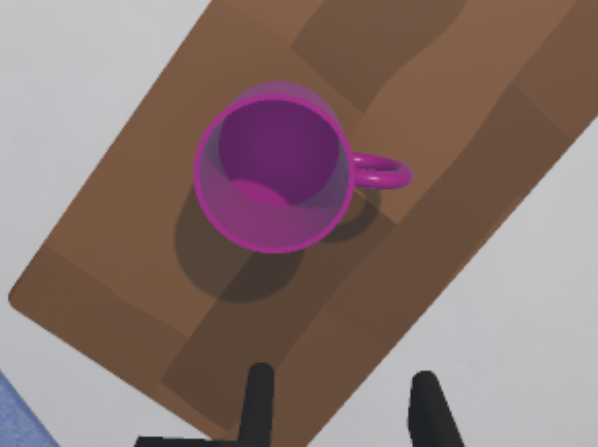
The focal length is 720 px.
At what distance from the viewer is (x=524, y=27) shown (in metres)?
0.447

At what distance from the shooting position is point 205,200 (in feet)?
1.224

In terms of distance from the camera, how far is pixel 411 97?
0.458 m

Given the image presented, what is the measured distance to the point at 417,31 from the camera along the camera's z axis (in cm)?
44.8

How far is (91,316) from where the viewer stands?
494mm

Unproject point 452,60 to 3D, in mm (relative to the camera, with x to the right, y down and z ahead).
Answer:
(95, -101, 452)

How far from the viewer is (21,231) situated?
1.577 ft

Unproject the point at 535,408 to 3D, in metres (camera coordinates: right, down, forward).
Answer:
(0.170, 0.134, 0.514)

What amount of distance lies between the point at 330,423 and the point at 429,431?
427mm

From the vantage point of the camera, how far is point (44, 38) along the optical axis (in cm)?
45.0

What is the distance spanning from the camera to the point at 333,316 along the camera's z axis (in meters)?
0.494
